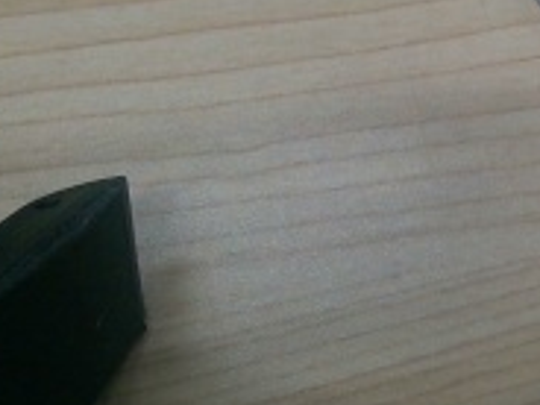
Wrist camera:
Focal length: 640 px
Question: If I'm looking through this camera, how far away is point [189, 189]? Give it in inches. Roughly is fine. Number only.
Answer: 4

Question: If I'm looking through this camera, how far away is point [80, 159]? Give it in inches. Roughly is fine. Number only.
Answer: 5

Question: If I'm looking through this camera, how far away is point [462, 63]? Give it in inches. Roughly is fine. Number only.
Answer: 4

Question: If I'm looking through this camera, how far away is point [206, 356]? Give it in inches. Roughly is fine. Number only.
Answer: 4

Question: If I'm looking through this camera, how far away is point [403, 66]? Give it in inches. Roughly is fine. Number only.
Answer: 4

